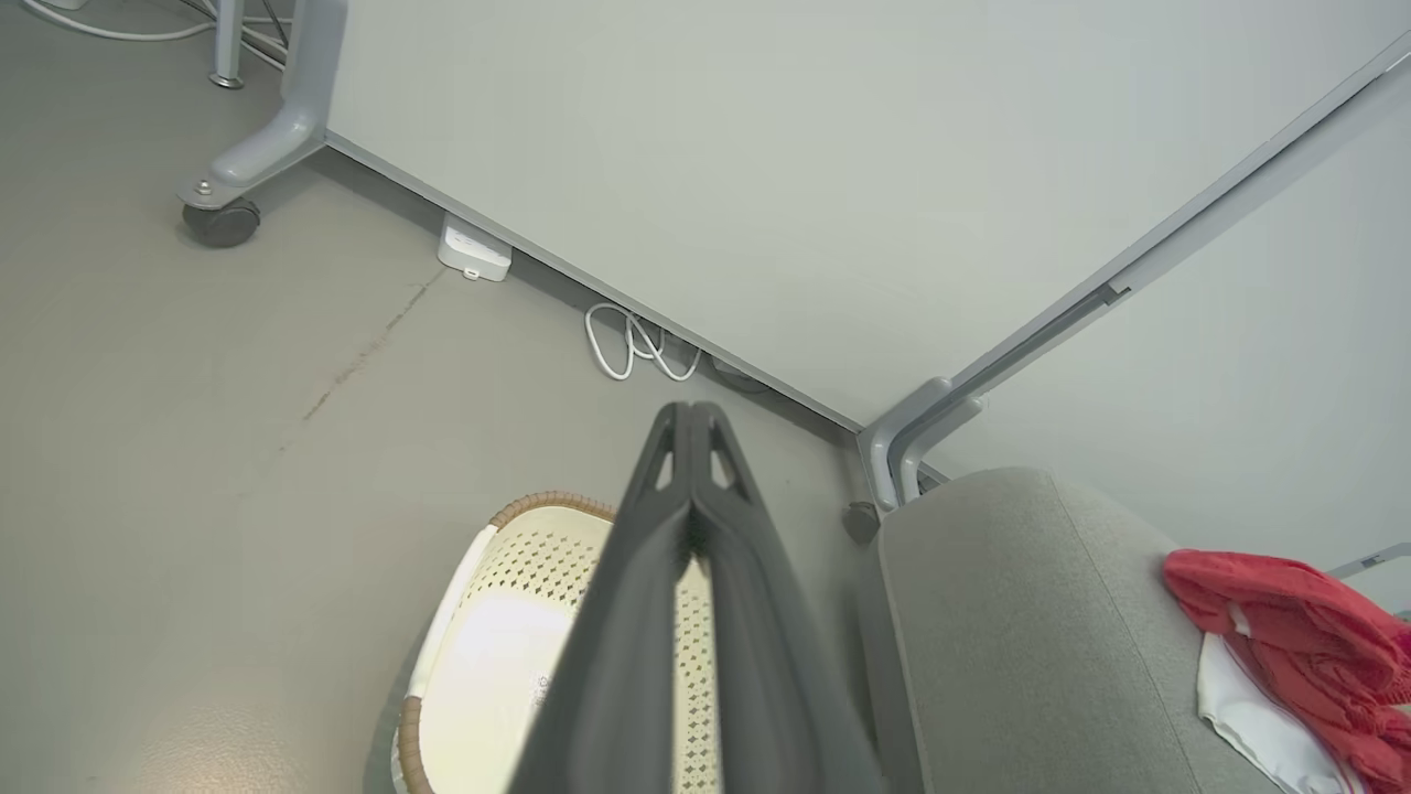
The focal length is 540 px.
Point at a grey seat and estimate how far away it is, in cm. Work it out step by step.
Position in the image: (1031, 641)
Opposite edges: (862, 631), (1197, 631)
Span in pixels = 1197 - 862 = 335 px
True span ≈ 32.8 cm
Distance = focal length · true span / span in pixels = 540 · 32.8 / 335 = 52.9 cm
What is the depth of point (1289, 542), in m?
1.09
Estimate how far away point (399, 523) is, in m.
0.50
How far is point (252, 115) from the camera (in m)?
0.70
